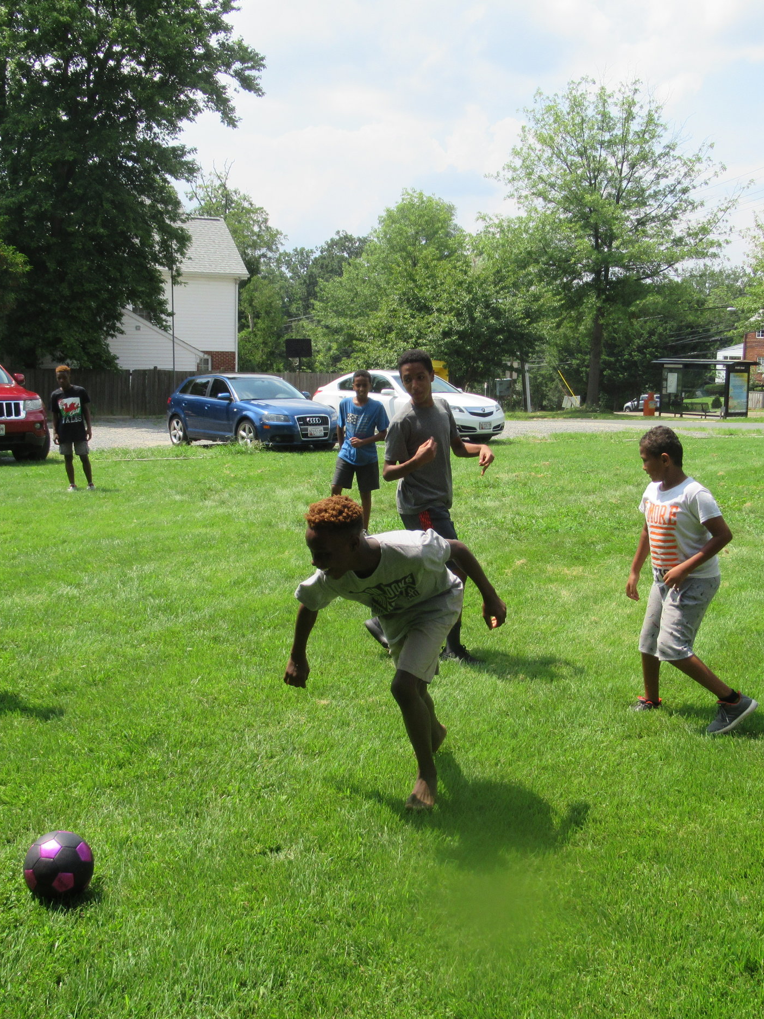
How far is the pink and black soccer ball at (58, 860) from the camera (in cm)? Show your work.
Opposite edges: (23, 864), (94, 864)
Physical span ≈ 24.5 cm
Apparent span = 94 - 23 = 71 px
Focal length ≈ 870 px
Distance = focal length * physical span / apparent span = 870 * 24.5 / 71 = 300.2 cm
